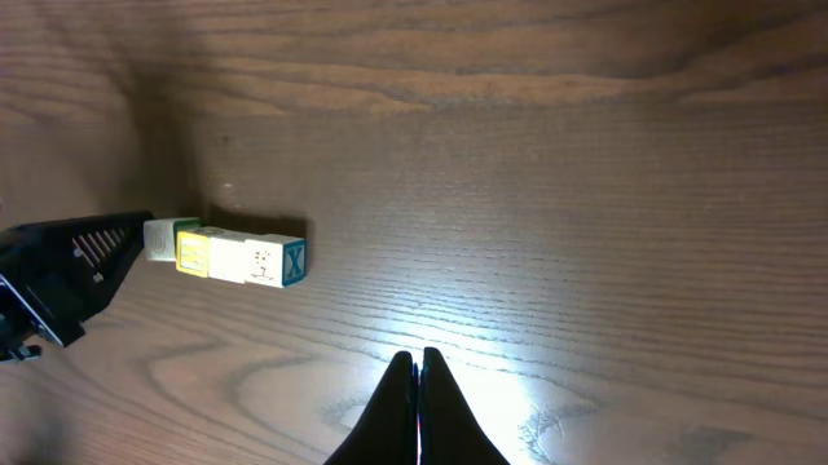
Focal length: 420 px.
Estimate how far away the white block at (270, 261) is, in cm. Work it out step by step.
Actual size ≈ 3.8 cm
Edge pixels: (249, 261), (305, 261)
Size in pixels = 305 - 249 = 56 px
Depth = focal length · actual size / size in pixels = 420 · 3.8 / 56 = 28.5 cm
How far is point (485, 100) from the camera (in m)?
0.26
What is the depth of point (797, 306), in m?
0.22
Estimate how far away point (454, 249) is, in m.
0.27
